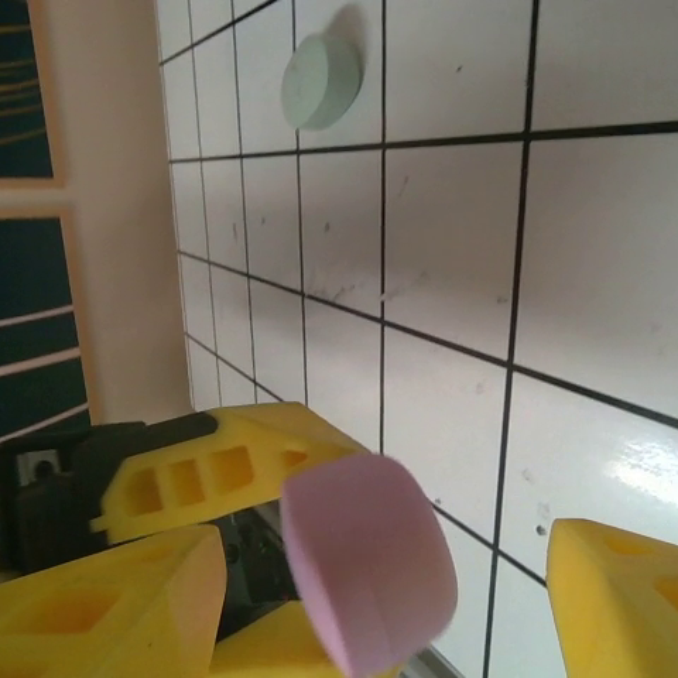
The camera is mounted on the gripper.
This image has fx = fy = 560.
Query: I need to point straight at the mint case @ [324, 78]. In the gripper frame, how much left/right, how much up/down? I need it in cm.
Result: Shift 2.9 centimeters to the left and 6.7 centimeters up.
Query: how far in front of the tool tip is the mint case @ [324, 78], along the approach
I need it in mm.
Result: 266 millimeters along the approach axis.
